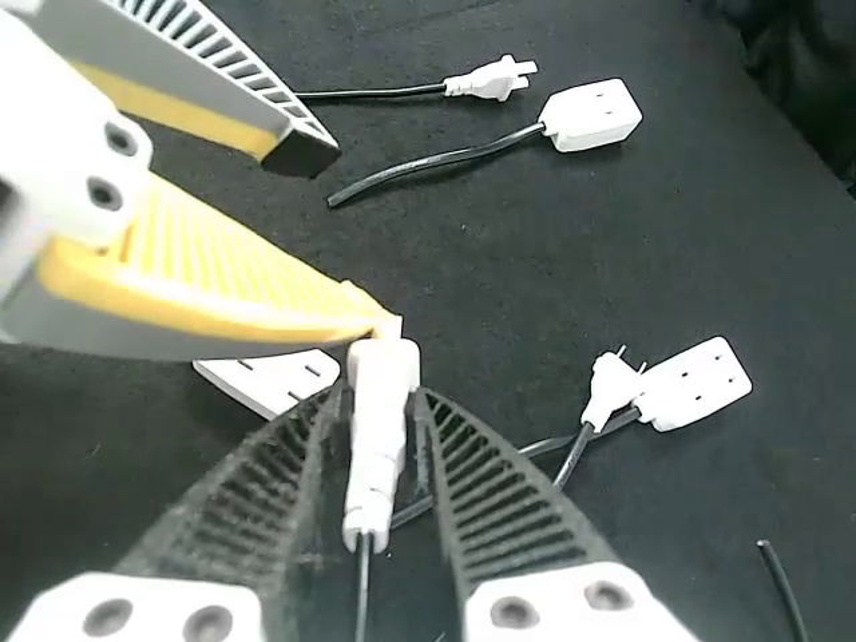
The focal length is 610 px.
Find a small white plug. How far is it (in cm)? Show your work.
Position in the image: (498, 79)
Endpoints: (459, 96), (536, 65)
Size in the image = √((536 − 459)² + (96 − 65)²) = 83 px
Physical size ≈ 4.5 cm
Depth = focal length × physical size / size in the image = 610 × 4.5 / 83 = 33.1 cm
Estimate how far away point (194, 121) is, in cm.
13.3
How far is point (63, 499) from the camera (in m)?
0.208
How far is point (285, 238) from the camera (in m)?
0.267
